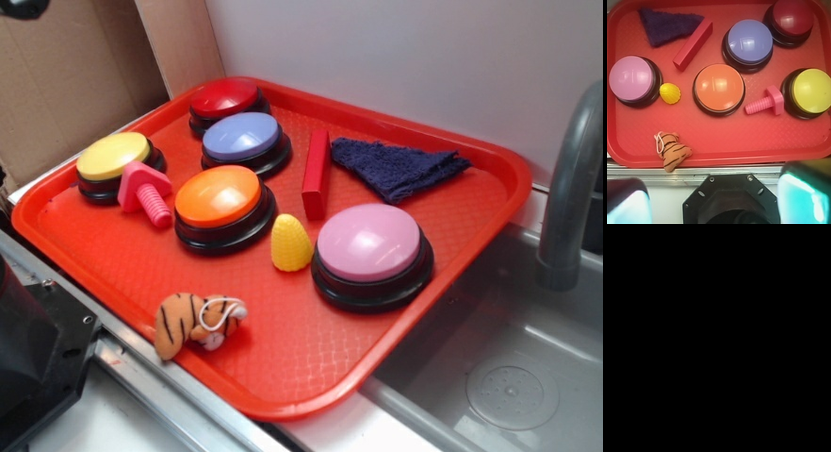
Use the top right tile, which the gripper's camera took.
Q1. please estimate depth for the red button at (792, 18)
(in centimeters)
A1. Close to 26.3 cm.

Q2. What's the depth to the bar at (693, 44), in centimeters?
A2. Approximately 26.4 cm.

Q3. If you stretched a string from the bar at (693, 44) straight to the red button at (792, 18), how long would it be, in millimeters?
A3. 165 mm or so.

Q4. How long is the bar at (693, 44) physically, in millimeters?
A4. close to 92 mm

